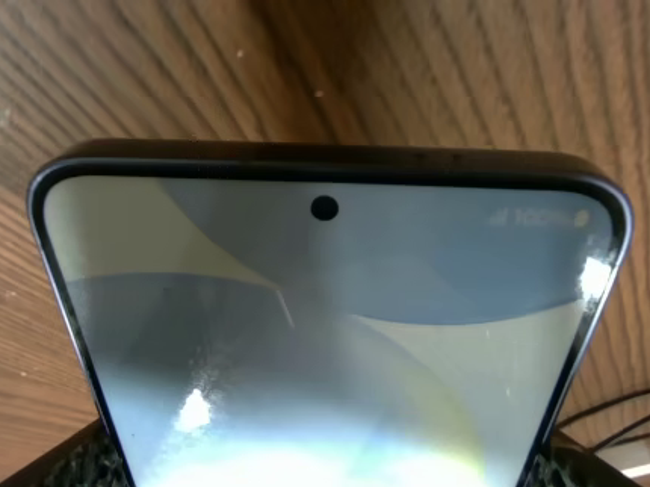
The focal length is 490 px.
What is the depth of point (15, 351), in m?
0.181
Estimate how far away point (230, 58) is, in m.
0.100
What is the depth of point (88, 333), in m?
0.074
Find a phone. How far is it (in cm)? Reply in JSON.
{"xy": [330, 301], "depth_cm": 6.8}
